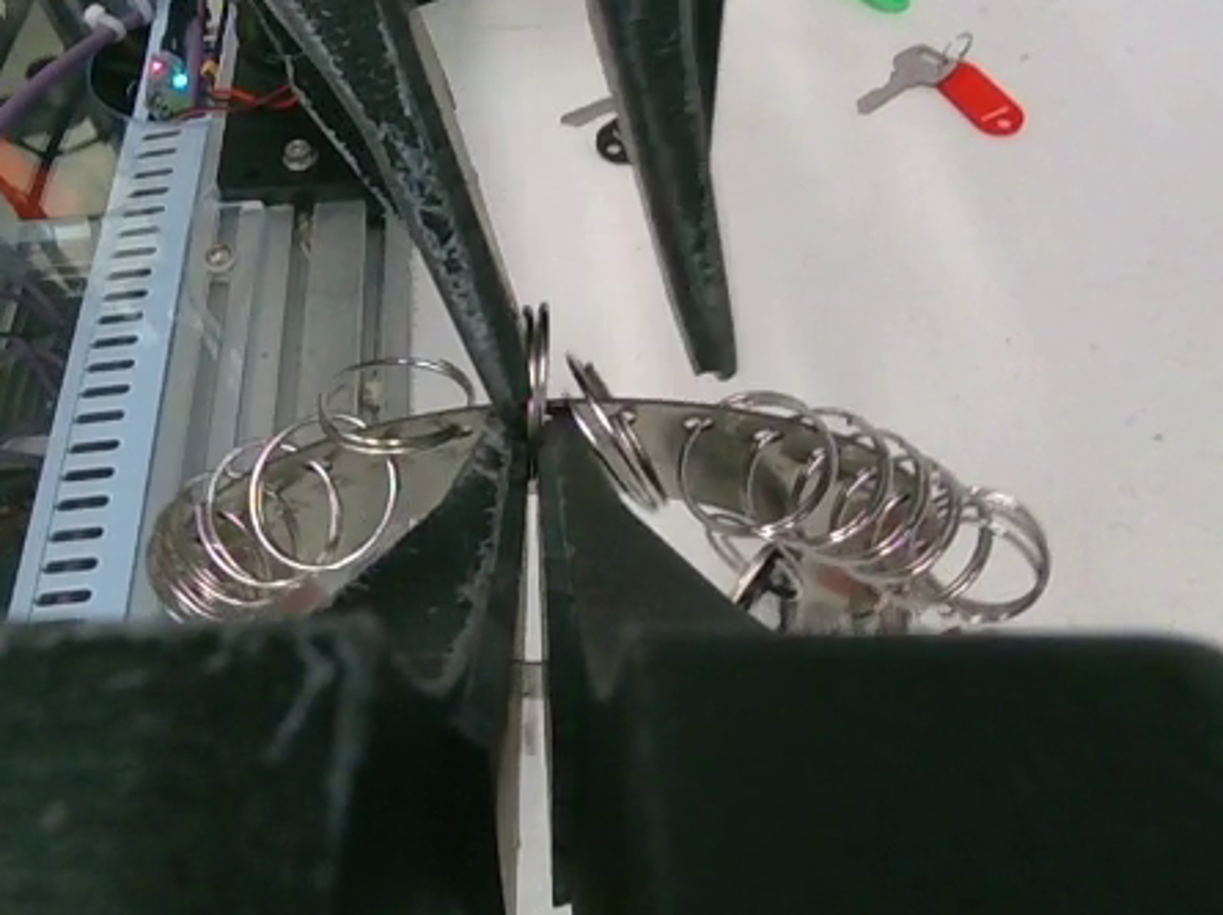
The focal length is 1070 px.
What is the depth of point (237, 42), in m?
0.490
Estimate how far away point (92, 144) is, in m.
0.501
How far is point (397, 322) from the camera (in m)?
0.400
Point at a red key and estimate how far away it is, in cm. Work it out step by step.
Location: (996, 114)
Endpoints: (951, 70), (1013, 132)
Apparent span = √((1013 − 951)² + (132 − 70)²) = 88 px
Physical span ≈ 3.9 cm
Depth = focal length × physical span / apparent span = 1070 × 3.9 / 88 = 47.4 cm
